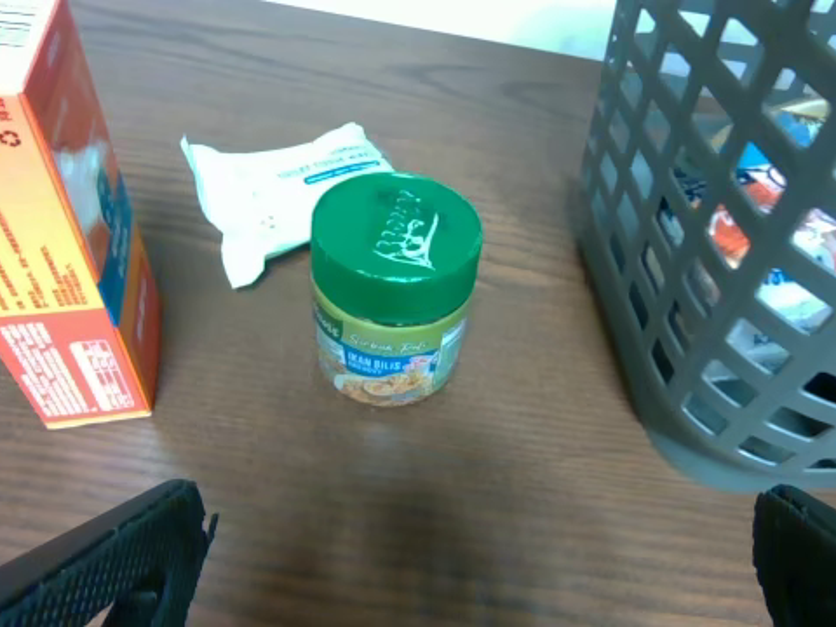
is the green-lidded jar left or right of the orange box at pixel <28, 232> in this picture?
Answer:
right
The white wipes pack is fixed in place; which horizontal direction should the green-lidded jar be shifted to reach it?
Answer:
left
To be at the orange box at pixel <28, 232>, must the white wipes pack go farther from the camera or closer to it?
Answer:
closer
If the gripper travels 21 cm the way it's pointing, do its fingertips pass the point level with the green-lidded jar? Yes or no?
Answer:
Yes.
